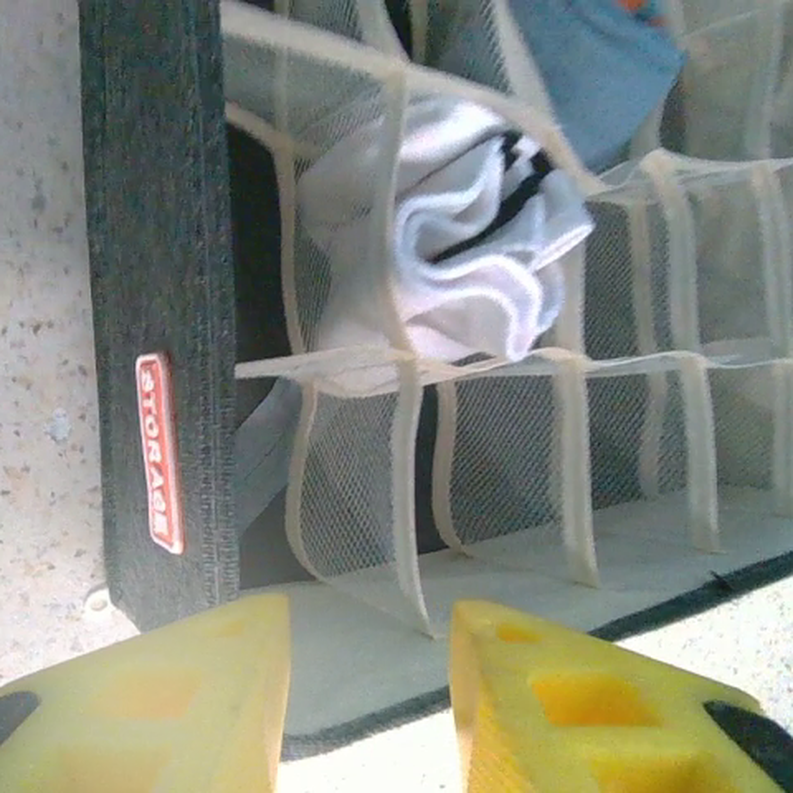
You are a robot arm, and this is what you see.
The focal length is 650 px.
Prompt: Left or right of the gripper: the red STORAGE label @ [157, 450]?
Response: left

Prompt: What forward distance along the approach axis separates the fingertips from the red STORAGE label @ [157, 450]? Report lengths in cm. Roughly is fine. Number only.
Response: 6

